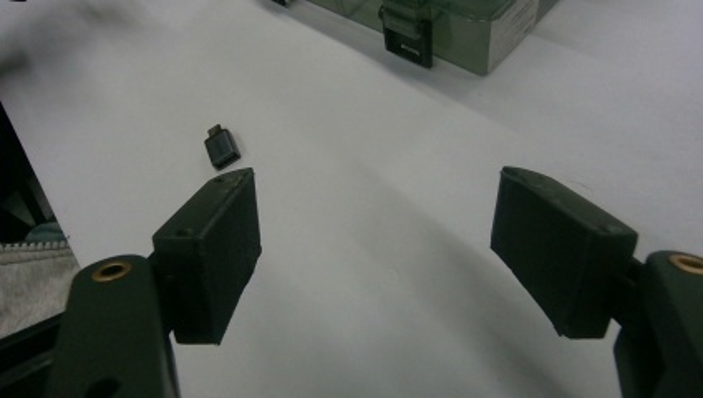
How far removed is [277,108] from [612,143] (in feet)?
0.507

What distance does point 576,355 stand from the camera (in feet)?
0.361

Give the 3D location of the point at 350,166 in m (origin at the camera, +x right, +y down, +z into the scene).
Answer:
(0.000, -0.015, 0.166)

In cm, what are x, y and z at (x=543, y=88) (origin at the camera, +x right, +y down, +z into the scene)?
(8.4, -4.8, 15.6)

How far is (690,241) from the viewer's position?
115mm

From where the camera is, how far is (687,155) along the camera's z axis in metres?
0.127

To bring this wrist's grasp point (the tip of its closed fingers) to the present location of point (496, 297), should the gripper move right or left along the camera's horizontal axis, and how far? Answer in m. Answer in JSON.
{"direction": "right", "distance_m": 0.041}

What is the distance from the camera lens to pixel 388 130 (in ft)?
0.554

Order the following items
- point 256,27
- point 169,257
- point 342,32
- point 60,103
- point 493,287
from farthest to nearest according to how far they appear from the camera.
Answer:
point 60,103 → point 256,27 → point 342,32 → point 493,287 → point 169,257

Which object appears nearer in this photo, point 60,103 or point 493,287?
point 493,287

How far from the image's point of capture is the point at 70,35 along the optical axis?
30.9cm

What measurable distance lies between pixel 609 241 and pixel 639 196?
0.256ft

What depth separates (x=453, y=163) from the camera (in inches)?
5.97

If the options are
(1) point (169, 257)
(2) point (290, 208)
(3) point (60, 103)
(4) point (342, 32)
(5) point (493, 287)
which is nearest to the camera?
(1) point (169, 257)

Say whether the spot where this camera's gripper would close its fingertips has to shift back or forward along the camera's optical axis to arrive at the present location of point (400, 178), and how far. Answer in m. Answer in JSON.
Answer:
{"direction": "forward", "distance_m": 0.043}

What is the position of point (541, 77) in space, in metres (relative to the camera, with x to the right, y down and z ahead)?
(0.085, -0.054, 0.160)

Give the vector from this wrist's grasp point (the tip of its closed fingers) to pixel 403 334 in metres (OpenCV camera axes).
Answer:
(0.010, 0.041, 0.015)

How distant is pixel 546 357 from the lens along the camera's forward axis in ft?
0.367

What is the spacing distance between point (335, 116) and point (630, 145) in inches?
4.88

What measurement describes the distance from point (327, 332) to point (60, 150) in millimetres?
226

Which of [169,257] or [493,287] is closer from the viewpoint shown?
[169,257]

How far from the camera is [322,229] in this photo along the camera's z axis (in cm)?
15.5

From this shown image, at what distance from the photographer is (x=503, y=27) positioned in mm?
148

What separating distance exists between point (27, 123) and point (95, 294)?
0.289m

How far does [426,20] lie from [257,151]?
0.101 m

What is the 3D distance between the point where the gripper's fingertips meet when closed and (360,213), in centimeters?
4.1

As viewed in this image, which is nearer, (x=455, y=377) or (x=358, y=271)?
(x=455, y=377)
